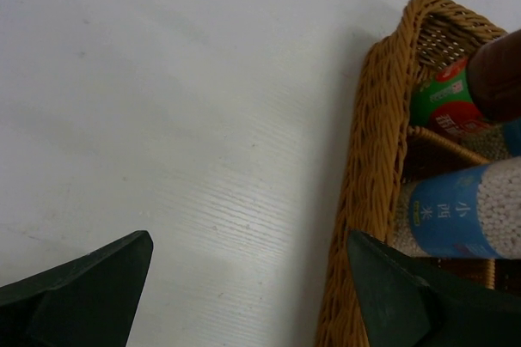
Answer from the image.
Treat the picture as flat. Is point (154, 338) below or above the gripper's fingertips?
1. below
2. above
1. below
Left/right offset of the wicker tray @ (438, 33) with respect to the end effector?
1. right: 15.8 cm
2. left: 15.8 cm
1. right: 15.8 cm
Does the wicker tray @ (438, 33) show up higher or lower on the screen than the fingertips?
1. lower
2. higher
2. higher
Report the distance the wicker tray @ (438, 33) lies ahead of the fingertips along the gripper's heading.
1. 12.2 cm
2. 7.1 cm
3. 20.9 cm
3. 20.9 cm
